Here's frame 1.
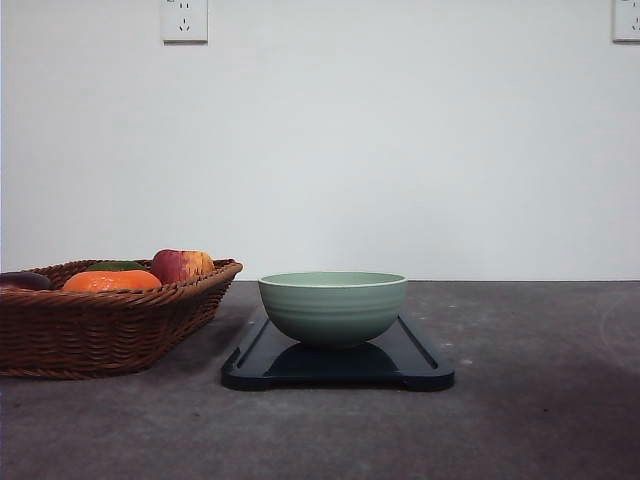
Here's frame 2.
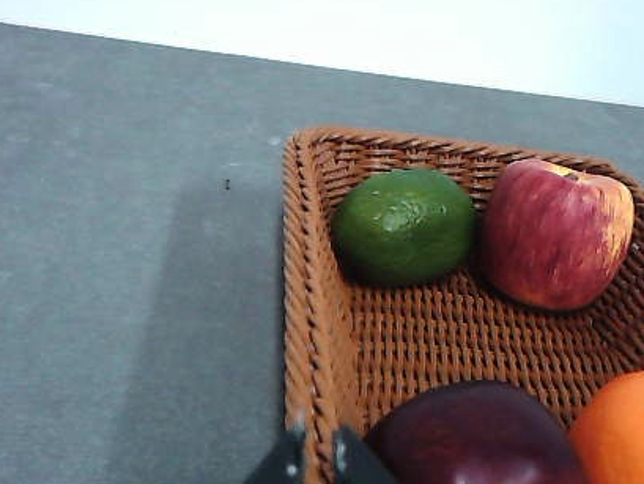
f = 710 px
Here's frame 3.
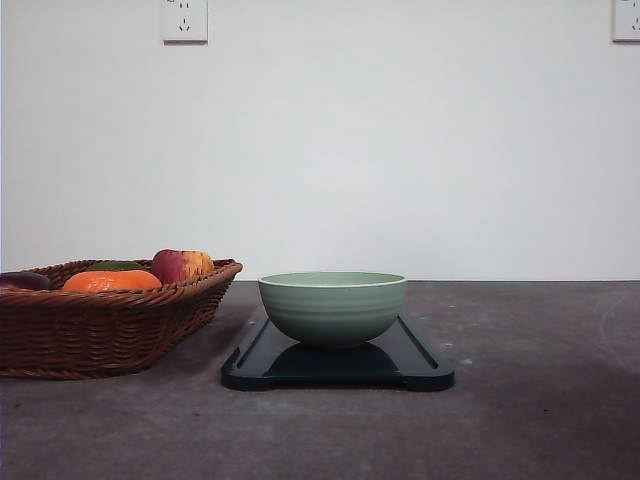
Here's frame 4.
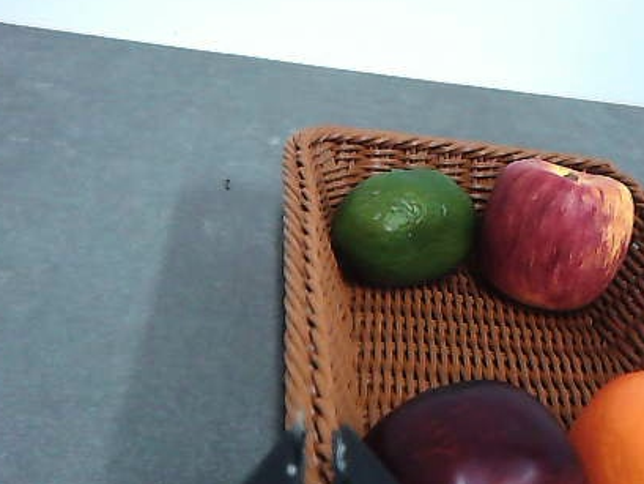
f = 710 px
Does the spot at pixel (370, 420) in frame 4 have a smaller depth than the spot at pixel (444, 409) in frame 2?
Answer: No
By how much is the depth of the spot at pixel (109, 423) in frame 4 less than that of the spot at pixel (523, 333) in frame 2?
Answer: 2.9 inches
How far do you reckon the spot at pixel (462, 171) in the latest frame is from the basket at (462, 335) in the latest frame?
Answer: Approximately 4.2 inches
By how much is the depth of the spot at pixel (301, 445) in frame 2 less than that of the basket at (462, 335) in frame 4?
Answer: 8.8 inches
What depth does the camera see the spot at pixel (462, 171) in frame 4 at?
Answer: Approximately 15.9 inches
